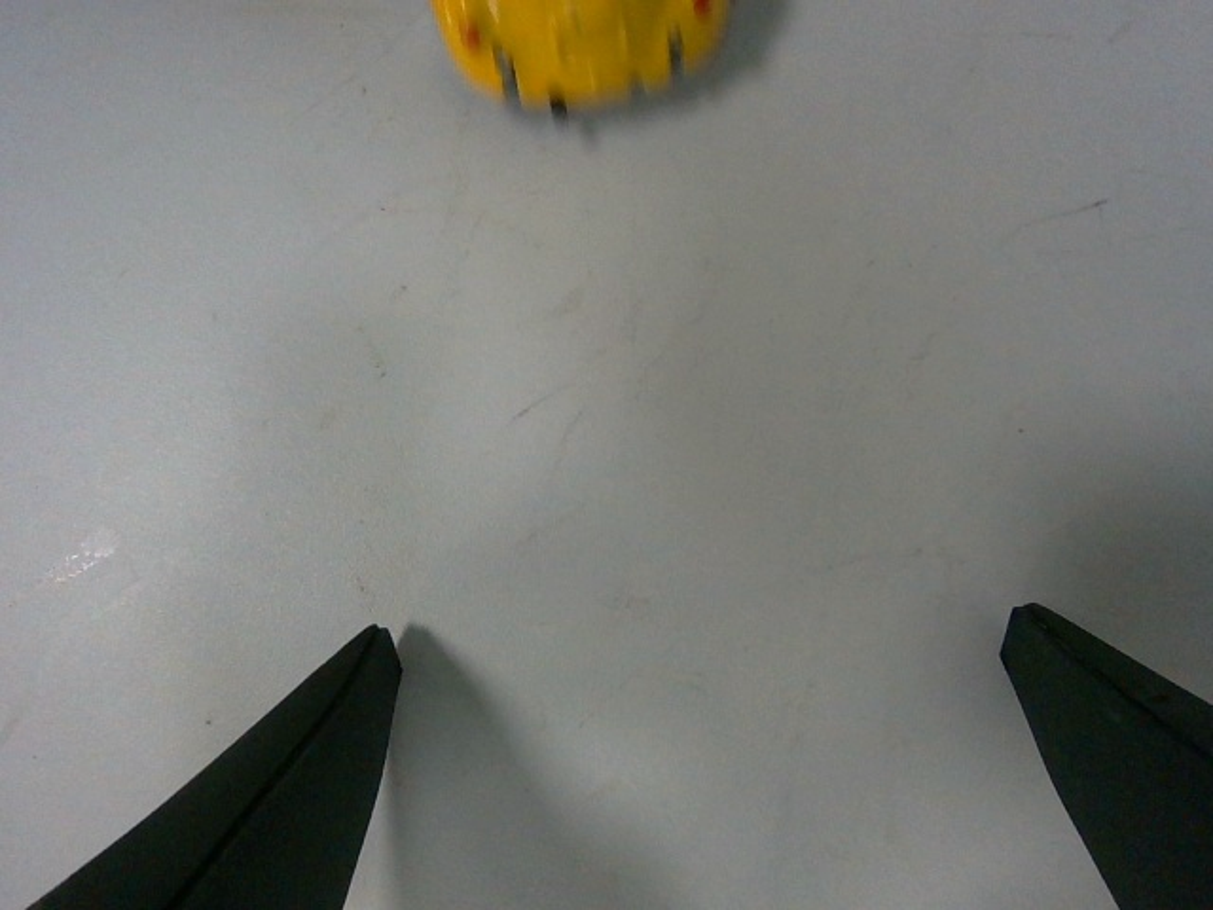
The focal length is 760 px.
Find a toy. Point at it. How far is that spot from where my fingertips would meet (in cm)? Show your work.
Where the fingertips would meet: at (666, 633), depth: about 10.0 cm
Toy: at (579, 46), depth: about 10.7 cm
Ahead = object depth - fingertip depth = 10.7 - 10.0 = 0.7 cm
Right of the fingertips: about -1.2 cm
Down from the fingertips: about -8.2 cm
Total distance = sqrt(ahead^2 + right^2 + down^2) = sqrt(0.7^2 + (-1.2)^2 + (-8.2)^2) = 8.3 cm
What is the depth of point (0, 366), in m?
0.11
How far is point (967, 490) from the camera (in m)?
0.11
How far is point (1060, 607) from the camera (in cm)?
10.9
